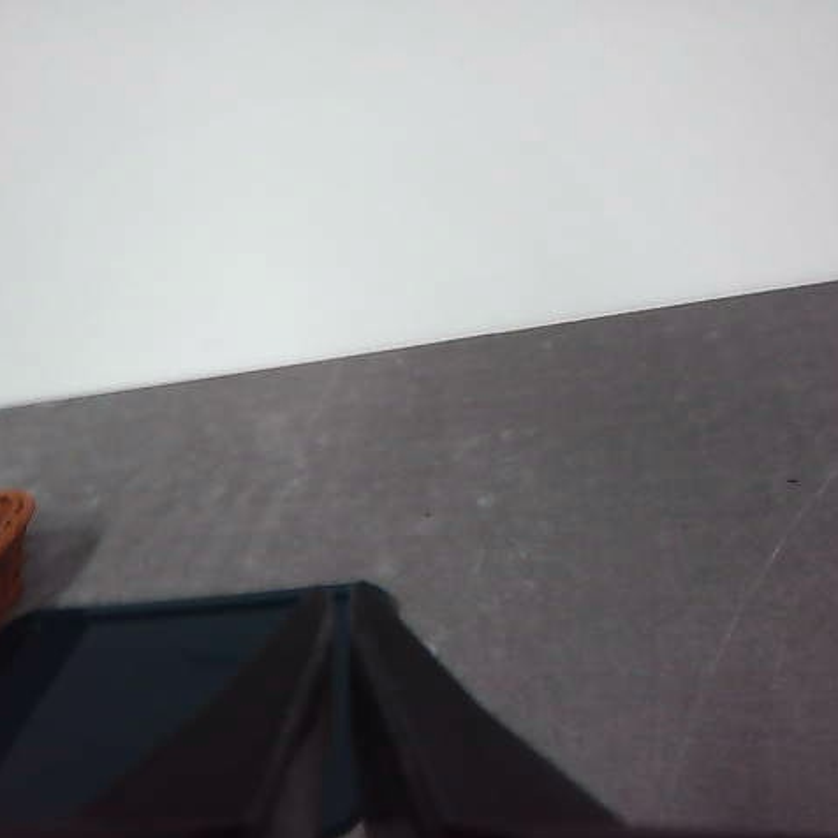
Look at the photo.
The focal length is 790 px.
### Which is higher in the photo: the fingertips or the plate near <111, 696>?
The fingertips are higher in the photo.

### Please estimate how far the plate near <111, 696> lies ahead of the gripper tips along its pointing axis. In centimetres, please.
Around 26.5 centimetres forward.

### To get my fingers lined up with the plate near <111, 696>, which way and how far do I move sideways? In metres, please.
0.129 metres to the left, roughly.

